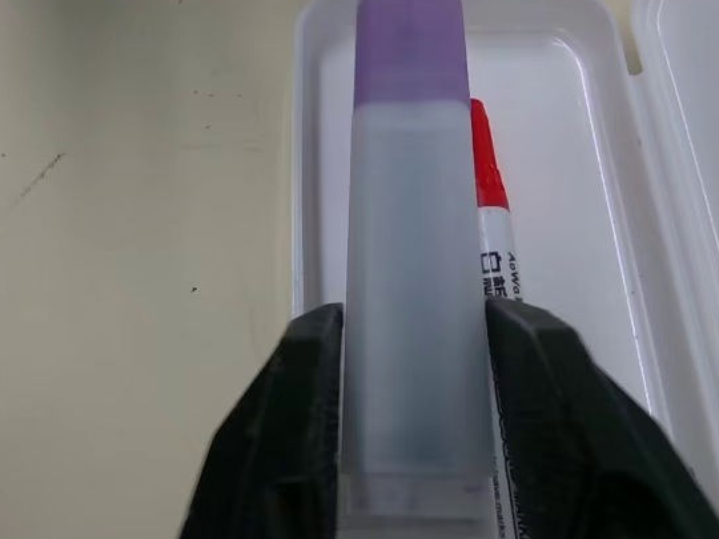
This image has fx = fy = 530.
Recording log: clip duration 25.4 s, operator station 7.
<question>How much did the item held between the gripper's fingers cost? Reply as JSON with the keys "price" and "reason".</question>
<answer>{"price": null, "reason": "The photo doesn't show what the item cost, so I can't tell."}</answer>
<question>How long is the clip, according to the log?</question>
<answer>25.4 s</answer>
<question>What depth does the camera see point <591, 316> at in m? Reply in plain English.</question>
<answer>0.13 m, roughly.</answer>
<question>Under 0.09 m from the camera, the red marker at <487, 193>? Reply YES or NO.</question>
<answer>NO</answer>
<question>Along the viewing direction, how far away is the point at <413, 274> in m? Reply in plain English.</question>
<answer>The point at <413, 274> sits about 0.09 m away.</answer>
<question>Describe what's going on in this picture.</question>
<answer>Two dark gripper fingers hold a translucent, tube-like item with a purple top above a white tray. A white marker with a red cap lies in the tray, and part of another white tray-like piece is visible at the right. The pale surface to the left has a few small dark marks on it.</answer>
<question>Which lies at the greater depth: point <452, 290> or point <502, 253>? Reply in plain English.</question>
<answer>Point <502, 253>, I'd say.</answer>
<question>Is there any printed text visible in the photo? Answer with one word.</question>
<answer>Yes</answer>
